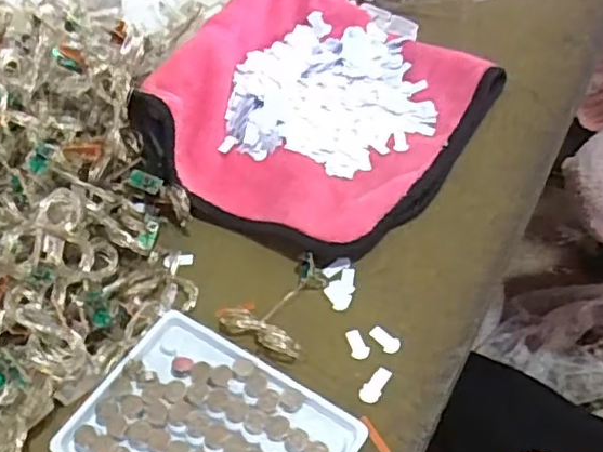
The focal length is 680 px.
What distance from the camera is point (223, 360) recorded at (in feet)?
1.150

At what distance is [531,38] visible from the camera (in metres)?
0.489

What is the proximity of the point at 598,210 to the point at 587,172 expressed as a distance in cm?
4.1

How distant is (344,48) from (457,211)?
5.98 inches

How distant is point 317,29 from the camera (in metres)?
0.480

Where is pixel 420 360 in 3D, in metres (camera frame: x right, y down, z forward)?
(0.061, 0.069, 0.349)

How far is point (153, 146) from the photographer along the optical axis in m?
0.421

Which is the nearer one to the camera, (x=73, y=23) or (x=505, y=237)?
(x=505, y=237)

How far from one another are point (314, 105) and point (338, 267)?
0.123m

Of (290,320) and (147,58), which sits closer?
(290,320)

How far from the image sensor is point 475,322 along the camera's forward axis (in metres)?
0.359

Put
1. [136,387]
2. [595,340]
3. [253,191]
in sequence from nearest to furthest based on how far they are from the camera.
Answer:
[136,387]
[253,191]
[595,340]

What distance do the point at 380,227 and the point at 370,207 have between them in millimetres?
13

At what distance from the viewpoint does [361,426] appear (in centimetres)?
32.3

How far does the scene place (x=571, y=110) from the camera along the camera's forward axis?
1.491 ft

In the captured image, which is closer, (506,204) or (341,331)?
(341,331)

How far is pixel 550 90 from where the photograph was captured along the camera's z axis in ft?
1.527

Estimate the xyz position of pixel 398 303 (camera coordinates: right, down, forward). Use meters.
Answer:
(0.053, 0.042, 0.370)

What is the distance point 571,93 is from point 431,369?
0.232 meters

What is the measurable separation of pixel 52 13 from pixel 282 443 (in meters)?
0.333

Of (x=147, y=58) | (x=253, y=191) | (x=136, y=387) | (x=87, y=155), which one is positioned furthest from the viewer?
(x=147, y=58)

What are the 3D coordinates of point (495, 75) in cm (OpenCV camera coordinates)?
(12.9, -10.1, 45.4)

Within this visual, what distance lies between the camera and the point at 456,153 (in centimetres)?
42.6
